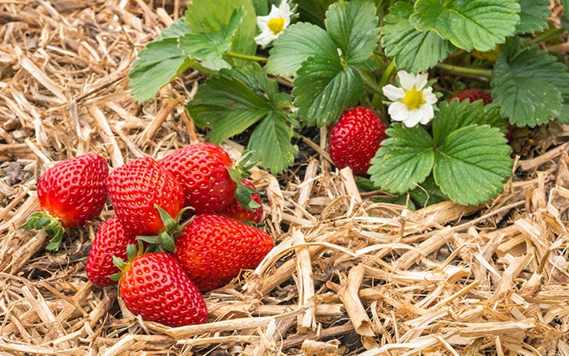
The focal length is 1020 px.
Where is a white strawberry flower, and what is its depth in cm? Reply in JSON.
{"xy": [410, 99], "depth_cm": 51.2}
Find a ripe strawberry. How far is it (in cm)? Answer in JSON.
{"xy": [219, 249], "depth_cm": 43.5}
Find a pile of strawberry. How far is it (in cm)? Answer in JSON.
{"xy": [158, 225], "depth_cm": 42.8}
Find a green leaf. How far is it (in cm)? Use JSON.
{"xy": [245, 111], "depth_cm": 54.1}
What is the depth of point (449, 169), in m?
0.503
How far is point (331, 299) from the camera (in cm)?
43.5
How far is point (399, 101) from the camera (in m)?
0.515
